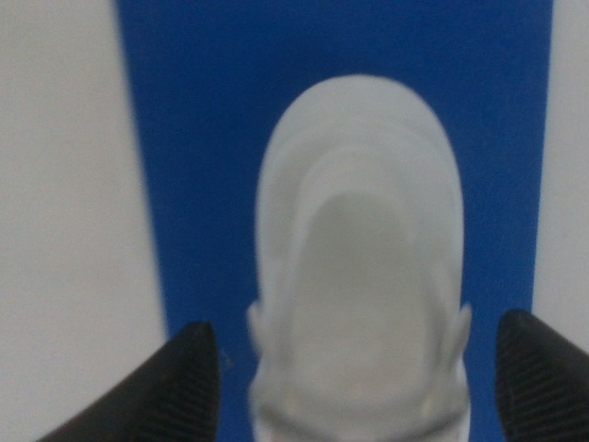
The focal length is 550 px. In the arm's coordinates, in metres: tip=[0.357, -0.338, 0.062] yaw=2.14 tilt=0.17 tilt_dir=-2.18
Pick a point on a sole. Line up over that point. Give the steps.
Sole: at (360, 276)
Going straight down, the gripper lands at: (365, 293)
Error right in the image ~ -0.001 m
Error up in the image ~ 0.006 m
Image right, in the arm's axes = (cos(yaw), sin(yaw)) = (cos(2.14), sin(2.14)) = (-0.539, 0.842)
Image up, in the arm's axes = (-sin(yaw), cos(yaw)) = (-0.842, -0.539)
Move = error right * image right + error up * image up = -0.001 * (-0.539, 0.842) + 0.006 * (-0.842, -0.539) = (-0.005, -0.004) m
New position = tip + move = (0.357, -0.338) + (-0.005, -0.004) = (0.352, -0.342) m
Distance to move = sqrt((-0.005)**2 + (-0.004)**2) = 0.006 m
Lined up before moving (within 0.02 m)? 0.006 < 0.02, so yes
